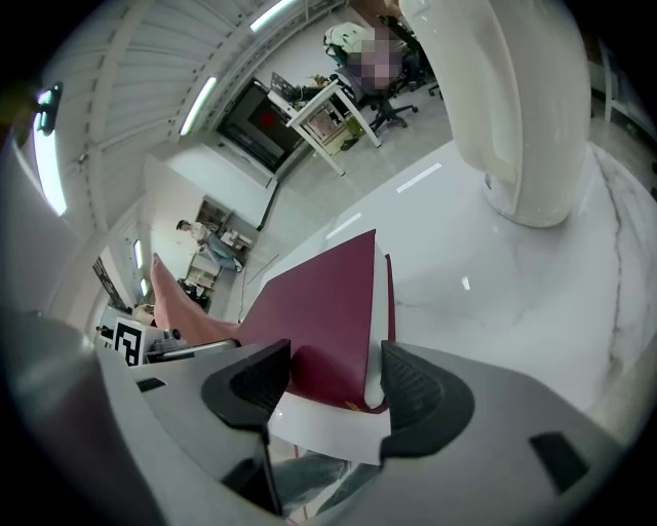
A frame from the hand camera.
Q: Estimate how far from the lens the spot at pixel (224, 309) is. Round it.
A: Approximately 2.7 m.
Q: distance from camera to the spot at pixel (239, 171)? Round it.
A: 3.3 m, roughly.
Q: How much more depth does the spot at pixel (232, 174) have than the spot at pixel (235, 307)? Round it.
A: Estimated 0.7 m.
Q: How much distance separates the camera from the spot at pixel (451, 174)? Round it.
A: The spot at pixel (451, 174) sits about 0.2 m away.
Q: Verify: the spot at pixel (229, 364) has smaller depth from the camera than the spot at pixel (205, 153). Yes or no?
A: Yes
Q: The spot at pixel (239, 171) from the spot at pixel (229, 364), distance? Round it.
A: Roughly 4.8 m.
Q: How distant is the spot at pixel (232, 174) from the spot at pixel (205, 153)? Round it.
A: It comes to 0.9 m.
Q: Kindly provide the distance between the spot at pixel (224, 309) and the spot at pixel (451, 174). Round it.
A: I'd say 3.6 m.
